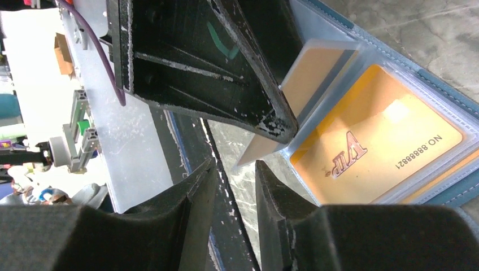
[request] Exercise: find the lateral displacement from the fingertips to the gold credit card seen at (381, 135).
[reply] Right: 0.079 m
